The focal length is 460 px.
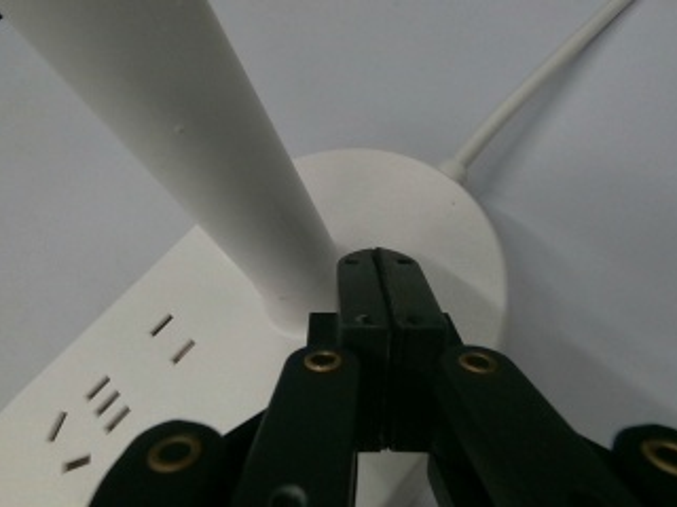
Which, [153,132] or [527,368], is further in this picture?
[527,368]

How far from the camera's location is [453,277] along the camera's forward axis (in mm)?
118

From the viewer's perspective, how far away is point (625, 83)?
16.9cm

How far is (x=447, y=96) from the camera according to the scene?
7.52 inches

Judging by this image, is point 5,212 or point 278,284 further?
point 5,212

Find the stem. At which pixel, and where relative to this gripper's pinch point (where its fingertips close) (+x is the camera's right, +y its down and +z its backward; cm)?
(197,127), offset (-2.7, -2.5, 4.6)

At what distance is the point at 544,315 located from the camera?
0.136m

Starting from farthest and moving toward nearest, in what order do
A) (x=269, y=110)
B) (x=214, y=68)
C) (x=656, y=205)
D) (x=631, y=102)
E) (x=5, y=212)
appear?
(x=5, y=212), (x=269, y=110), (x=631, y=102), (x=656, y=205), (x=214, y=68)

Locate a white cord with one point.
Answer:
[534, 81]

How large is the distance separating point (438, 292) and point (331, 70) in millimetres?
146

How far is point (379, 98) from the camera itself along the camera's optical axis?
20.2 centimetres

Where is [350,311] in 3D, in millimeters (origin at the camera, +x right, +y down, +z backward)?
(2, 10, -77)

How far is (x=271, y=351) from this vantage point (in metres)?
0.120

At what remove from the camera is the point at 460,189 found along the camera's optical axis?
131 mm

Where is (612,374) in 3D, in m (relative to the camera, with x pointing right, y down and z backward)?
(0.073, 0.032, -0.123)

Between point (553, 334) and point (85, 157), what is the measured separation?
0.238 meters

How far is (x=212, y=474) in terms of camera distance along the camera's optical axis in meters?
0.052

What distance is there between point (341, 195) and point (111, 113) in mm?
84

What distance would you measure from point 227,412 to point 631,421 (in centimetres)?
10.2
